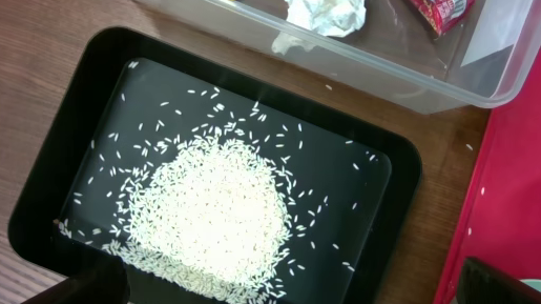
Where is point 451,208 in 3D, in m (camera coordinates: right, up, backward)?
(0.156, -0.049, -0.282)

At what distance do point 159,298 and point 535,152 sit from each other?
343 millimetres

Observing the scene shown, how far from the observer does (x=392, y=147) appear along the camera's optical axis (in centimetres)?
26.9

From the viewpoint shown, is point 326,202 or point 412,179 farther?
point 326,202

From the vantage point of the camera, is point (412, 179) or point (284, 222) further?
point (284, 222)

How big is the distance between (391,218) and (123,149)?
8.97 inches

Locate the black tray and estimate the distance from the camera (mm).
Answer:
[55, 195], 283 mm

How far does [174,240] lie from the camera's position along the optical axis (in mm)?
287

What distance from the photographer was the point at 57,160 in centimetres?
27.3

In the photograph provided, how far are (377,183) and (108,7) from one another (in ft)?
0.91

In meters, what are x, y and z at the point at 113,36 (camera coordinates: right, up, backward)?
(-0.118, 0.087, -0.266)

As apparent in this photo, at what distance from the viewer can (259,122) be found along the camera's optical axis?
0.29m

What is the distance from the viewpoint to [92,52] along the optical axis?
0.26 meters

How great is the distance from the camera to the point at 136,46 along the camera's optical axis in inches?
11.20

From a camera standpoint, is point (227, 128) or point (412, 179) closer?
point (412, 179)

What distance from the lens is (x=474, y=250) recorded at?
0.908 ft

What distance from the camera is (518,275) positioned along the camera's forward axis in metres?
0.27

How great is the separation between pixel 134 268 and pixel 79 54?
0.618ft
